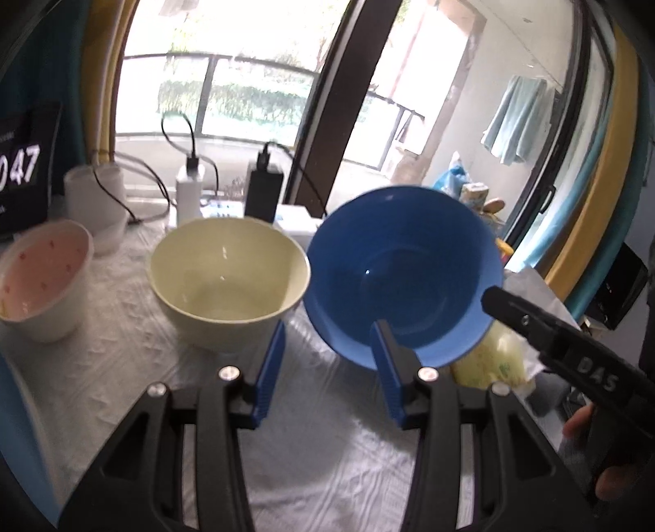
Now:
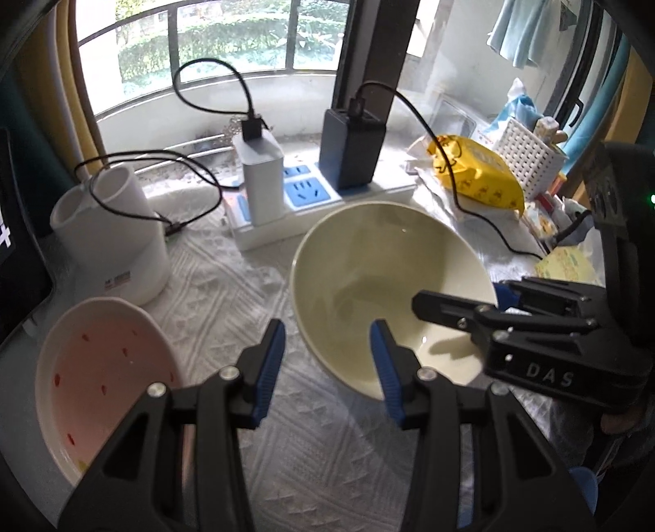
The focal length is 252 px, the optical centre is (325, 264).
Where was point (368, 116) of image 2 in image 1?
[274, 169]
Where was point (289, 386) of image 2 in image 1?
[147, 327]
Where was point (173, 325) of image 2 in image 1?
[103, 269]
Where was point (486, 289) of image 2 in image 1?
[301, 284]
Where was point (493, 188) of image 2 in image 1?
hidden
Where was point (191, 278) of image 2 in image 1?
[129, 251]
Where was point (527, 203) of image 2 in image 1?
hidden
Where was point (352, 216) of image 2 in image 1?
[223, 222]
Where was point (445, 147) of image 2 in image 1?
hidden
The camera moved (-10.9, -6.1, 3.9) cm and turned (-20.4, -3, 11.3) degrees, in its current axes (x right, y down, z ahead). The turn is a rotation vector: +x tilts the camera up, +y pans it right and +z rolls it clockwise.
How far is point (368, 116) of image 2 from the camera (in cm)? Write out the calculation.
In image 1: (274, 169)
Lens distortion: too large to triangulate
Depth: about 17.7 cm
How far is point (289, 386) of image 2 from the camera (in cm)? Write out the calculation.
In image 1: (147, 327)
Lens distortion: too large to triangulate
Depth: about 14.7 cm
